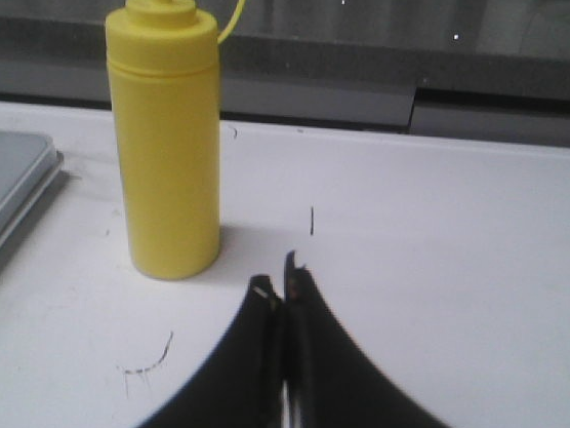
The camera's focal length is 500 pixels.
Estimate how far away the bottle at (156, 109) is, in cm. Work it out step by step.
Actual span ≈ 5.9 cm
Edge pixels: (113, 111), (218, 107)
Span in pixels = √((218 - 113)² + (111 - 107)²) = 105 px
Depth = focal length × actual span / span in pixels = 500 × 5.9 / 105 = 28.1 cm
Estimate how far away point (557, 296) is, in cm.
34.7
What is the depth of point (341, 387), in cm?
7.0
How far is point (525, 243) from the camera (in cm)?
39.4
